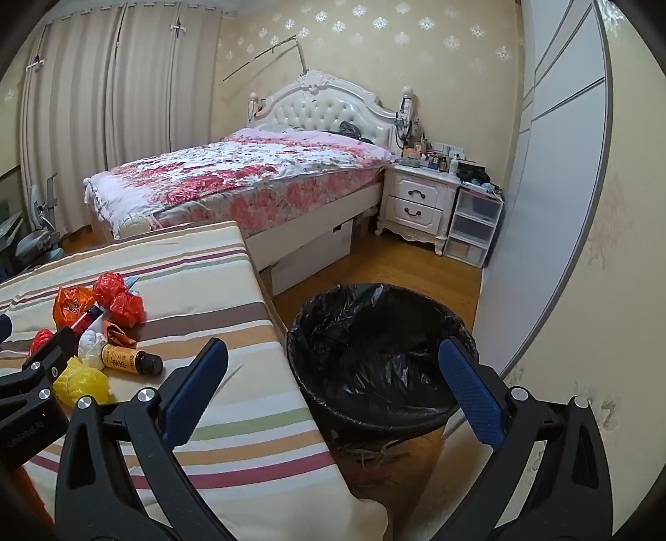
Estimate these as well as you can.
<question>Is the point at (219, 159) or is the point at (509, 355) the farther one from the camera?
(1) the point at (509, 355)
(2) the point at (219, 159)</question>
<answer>2</answer>
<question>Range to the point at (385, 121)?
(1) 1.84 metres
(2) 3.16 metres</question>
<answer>1</answer>
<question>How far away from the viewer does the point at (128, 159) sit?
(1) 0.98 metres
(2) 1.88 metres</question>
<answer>2</answer>
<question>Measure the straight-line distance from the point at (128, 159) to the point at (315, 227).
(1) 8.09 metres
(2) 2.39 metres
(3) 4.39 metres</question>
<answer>2</answer>
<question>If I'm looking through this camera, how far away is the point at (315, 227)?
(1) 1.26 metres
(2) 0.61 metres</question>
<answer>1</answer>
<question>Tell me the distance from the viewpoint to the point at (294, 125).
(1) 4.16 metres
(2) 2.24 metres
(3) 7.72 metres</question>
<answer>2</answer>
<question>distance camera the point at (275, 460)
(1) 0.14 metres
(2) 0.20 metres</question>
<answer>1</answer>
